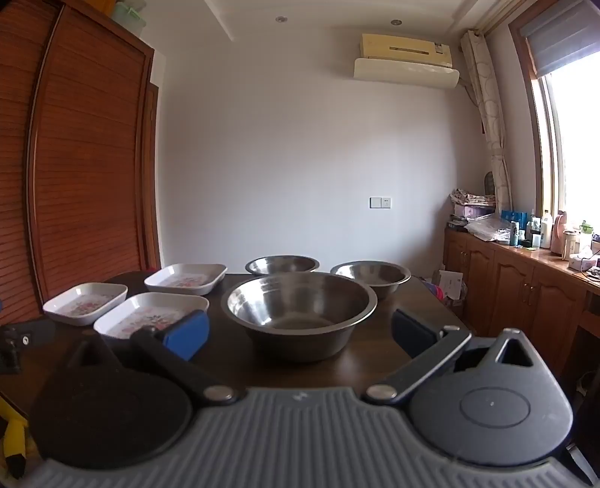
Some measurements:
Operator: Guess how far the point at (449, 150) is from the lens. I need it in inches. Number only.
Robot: 79.4
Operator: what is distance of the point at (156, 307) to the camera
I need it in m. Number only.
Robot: 0.390
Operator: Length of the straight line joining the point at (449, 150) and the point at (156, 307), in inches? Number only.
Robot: 93.3
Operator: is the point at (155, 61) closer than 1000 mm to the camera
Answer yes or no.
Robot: No
